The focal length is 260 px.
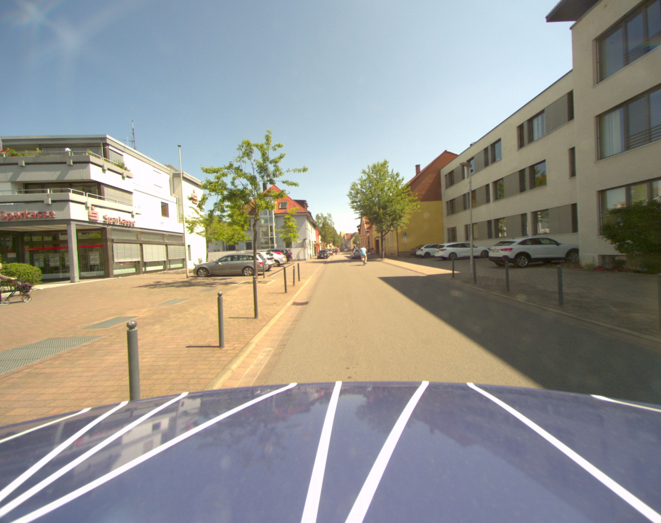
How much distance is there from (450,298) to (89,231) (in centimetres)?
2105

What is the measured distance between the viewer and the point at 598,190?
34.8ft

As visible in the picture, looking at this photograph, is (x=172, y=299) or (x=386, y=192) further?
(x=386, y=192)

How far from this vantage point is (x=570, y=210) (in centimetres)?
1474

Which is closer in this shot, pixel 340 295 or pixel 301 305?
pixel 301 305

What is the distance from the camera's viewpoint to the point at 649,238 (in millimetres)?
7834

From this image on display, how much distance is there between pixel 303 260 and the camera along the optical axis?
37.2 meters

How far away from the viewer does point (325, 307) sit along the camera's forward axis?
7.70 metres

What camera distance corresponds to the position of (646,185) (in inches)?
357

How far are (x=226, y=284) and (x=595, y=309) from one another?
14.1 m

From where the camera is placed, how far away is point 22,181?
16.0 m

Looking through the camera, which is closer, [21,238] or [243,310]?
[243,310]

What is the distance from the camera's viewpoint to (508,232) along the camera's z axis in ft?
66.5

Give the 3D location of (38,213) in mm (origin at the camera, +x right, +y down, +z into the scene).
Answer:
(-15552, -2596, 14230)

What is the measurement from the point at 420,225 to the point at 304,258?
16.6 meters

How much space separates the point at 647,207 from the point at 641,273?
2506mm

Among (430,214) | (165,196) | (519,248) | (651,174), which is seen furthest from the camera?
(430,214)

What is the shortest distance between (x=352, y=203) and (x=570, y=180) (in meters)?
21.9

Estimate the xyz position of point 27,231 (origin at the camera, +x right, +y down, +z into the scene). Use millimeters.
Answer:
(-18058, -1814, 15965)

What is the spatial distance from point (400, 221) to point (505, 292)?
22.1 metres

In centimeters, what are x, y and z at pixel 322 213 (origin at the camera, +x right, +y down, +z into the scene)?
(-121, -853, 4495)

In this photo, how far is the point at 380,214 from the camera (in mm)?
27509

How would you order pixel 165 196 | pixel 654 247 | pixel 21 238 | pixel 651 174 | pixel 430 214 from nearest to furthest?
pixel 654 247, pixel 651 174, pixel 21 238, pixel 165 196, pixel 430 214
